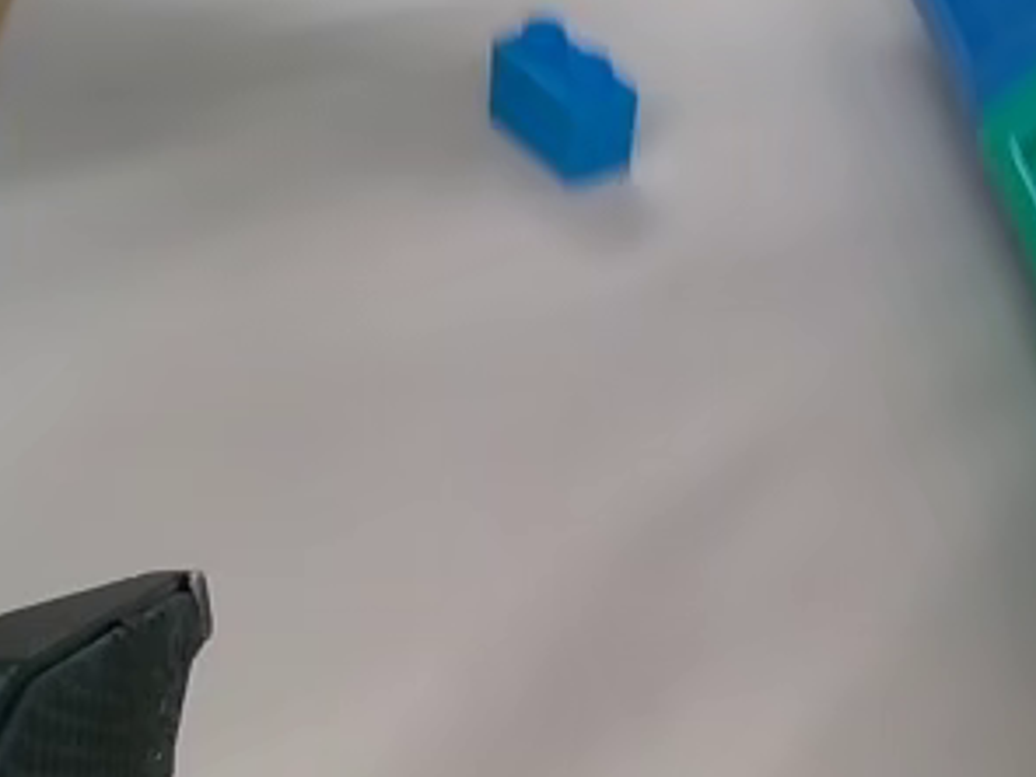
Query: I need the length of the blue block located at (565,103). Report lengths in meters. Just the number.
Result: 0.034
